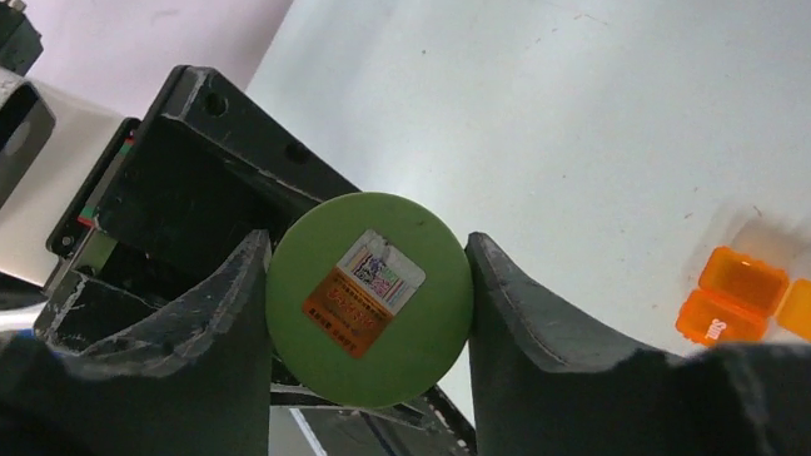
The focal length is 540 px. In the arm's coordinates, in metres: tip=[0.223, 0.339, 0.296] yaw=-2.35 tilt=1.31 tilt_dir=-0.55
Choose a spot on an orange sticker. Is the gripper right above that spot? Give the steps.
Orange sticker: pixel (342, 308)
Going straight down, the gripper lands at: (660, 316)
Offset right in the image ~ 0.010 m, after correcting for the viewing angle (in raw pixels, the point is left of the landing spot)
Offset up in the image ~ -0.021 m
Image right, in the arm's axes = (cos(yaw), sin(yaw)) = (cos(-2.35), sin(-2.35)) = (-0.703, -0.711)
Image up, in the arm's axes = (-sin(yaw), cos(yaw)) = (0.711, -0.703)
Move = offset right * image right + offset up * image up = 0.010 * (-0.703, -0.711) + (-0.021) * (0.711, -0.703) = (-0.022, 0.008) m
Target = tip + move = (0.223, 0.339) + (-0.022, 0.008) = (0.201, 0.347) m
Length of the move = sqrt((-0.022)**2 + 0.008**2) = 0.023 m
Lined up (within 0.02 m)? 0.023 >= 0.02, so no
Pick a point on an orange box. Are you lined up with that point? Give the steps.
Orange box: pixel (737, 277)
Going straight down, the gripper lands at: (660, 316)
Offset right in the image ~ 0.050 m
Offset up in the image ~ 0.017 m
Image right, in the arm's axes = (cos(yaw), sin(yaw)) = (cos(-2.35), sin(-2.35)) = (-0.703, -0.711)
Image up, in the arm's axes = (-sin(yaw), cos(yaw)) = (0.711, -0.703)
Move = offset right * image right + offset up * image up = 0.050 * (-0.703, -0.711) + 0.017 * (0.711, -0.703) = (-0.023, -0.048) m
Target = tip + move = (0.223, 0.339) + (-0.023, -0.048) = (0.200, 0.291) m
Length of the move = sqrt((-0.023)**2 + (-0.048)**2) = 0.053 m
Lined up (within 0.02 m)? 0.053 >= 0.02, so no
